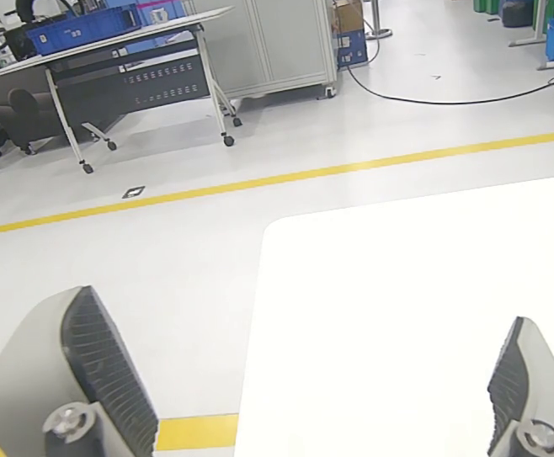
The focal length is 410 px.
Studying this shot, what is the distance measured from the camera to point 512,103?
235.1 cm

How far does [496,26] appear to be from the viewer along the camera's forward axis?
363.6 cm

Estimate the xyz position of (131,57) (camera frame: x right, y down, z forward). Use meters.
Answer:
(-0.937, -1.096, 2.918)

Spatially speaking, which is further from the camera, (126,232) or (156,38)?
(156,38)

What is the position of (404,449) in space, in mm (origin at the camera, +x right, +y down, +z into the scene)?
(90, 157, 258)

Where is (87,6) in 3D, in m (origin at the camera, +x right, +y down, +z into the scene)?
(-1.445, -1.683, 3.479)

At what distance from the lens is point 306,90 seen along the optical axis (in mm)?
3403

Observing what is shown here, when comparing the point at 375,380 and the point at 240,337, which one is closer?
the point at 375,380

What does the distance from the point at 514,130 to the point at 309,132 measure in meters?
1.196

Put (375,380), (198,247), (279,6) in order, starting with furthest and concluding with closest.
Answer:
(279,6) → (198,247) → (375,380)

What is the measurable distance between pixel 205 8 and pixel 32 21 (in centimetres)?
146.9

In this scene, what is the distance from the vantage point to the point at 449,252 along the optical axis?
0.409m

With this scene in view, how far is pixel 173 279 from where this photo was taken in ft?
5.832

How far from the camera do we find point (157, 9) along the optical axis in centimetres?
310.3

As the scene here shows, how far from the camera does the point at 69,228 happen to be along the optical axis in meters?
2.432

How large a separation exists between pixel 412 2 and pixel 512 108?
3.401 m

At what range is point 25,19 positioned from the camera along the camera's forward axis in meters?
3.479

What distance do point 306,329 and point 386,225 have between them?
0.170 metres

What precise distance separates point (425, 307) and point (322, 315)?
3.88 inches

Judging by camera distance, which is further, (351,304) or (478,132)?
(478,132)

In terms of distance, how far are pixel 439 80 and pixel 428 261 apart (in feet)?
9.462

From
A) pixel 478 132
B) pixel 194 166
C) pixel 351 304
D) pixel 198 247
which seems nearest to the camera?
pixel 351 304

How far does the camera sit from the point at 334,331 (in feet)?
1.191
